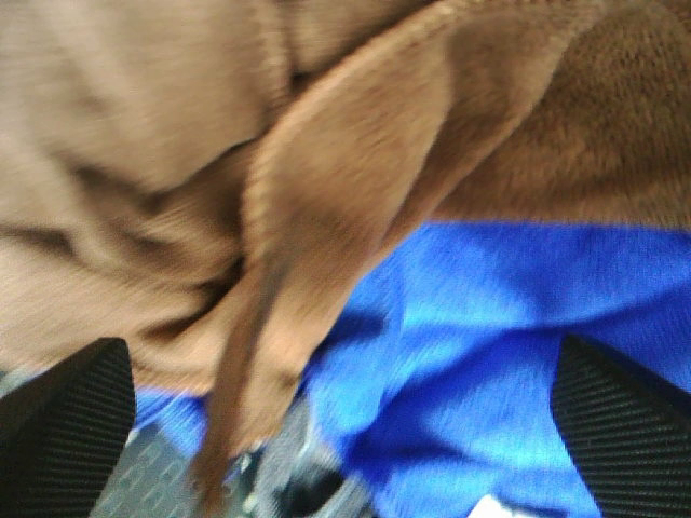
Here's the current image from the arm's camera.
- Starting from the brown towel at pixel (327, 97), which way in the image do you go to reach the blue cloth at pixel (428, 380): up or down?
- down
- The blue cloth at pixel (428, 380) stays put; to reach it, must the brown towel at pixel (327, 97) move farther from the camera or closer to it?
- farther
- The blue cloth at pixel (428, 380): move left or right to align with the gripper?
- left
